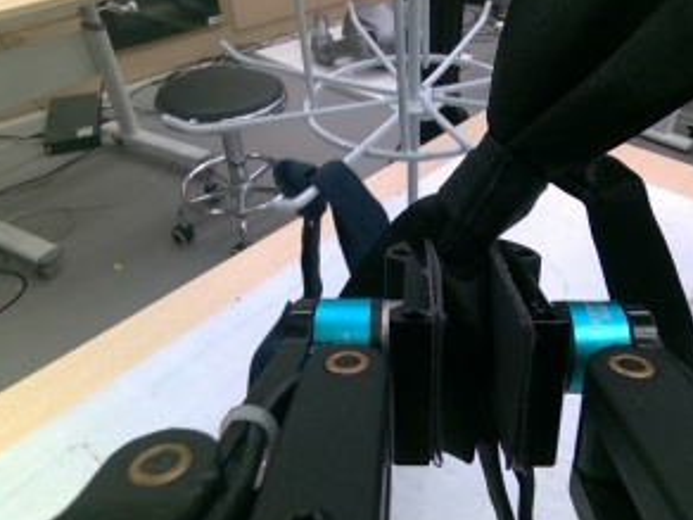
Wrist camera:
Along the camera's viewing axis, the spot at pixel (15,473) is 0.33 metres out.
The estimated depth of the spot at pixel (122,117) from the camera is 1.87 metres.
Measured from the camera, the spot at pixel (29,153) is 1.99 metres away.
From the lens, the spot at pixel (155,245) is about 1.53 metres away.
In this image, the depth of the spot at pixel (302,203) is roughly 0.17 metres.
From the lens, the spot at pixel (5,366) is about 1.24 metres away.
